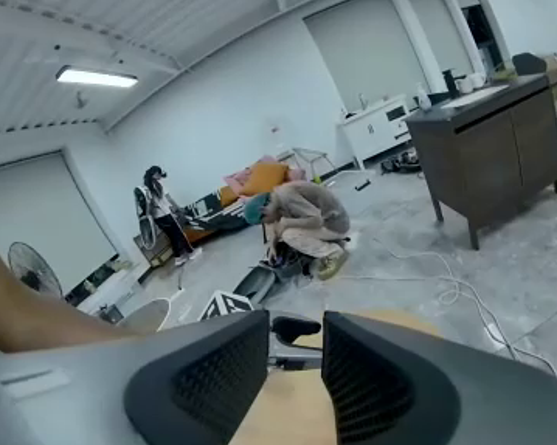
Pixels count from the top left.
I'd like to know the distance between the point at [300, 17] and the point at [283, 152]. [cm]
About 224.9 cm, straight-line.
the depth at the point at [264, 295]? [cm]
Approximately 172.4 cm.
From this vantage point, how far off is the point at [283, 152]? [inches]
141.3 in, roughly.
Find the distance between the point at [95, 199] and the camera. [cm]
Close to 344.6 cm.
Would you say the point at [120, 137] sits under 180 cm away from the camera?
No.
